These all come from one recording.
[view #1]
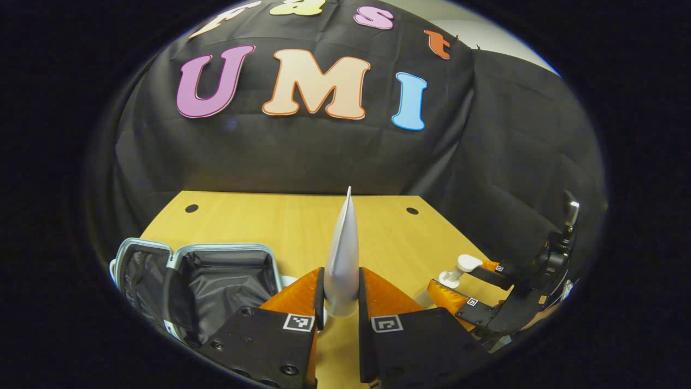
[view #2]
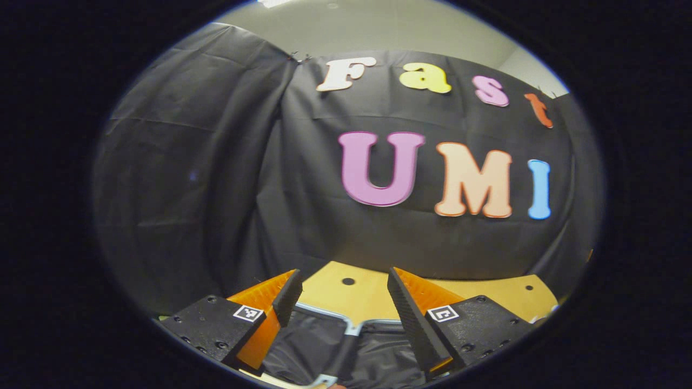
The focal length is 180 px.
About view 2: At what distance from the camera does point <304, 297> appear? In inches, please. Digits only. 17.6
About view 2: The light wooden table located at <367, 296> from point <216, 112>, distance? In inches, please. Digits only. 37.8
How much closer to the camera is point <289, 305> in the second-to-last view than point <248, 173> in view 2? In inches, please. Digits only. 22.6
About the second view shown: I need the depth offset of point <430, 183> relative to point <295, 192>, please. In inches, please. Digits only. -7.1
